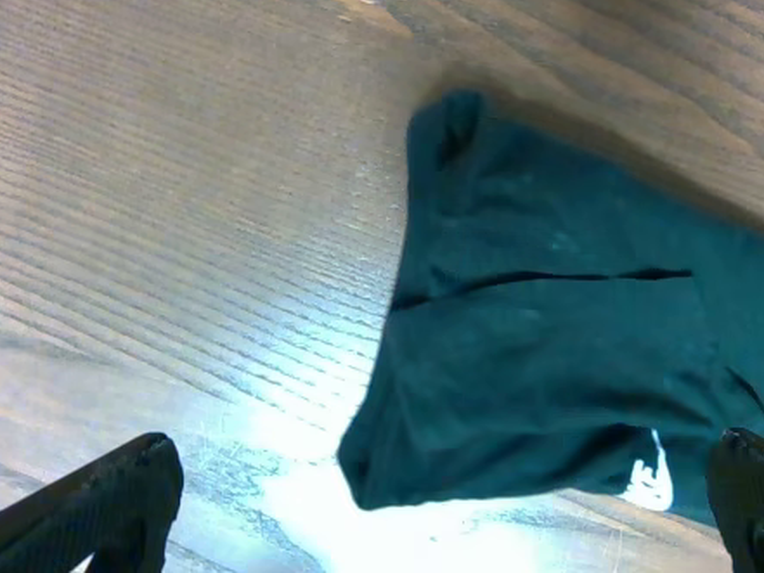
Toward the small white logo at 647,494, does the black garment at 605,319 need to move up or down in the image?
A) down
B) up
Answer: A)
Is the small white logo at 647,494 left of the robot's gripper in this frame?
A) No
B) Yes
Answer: A)
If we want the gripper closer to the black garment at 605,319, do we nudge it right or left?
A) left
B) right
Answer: B)
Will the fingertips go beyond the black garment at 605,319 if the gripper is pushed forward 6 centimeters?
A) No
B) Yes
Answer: A)
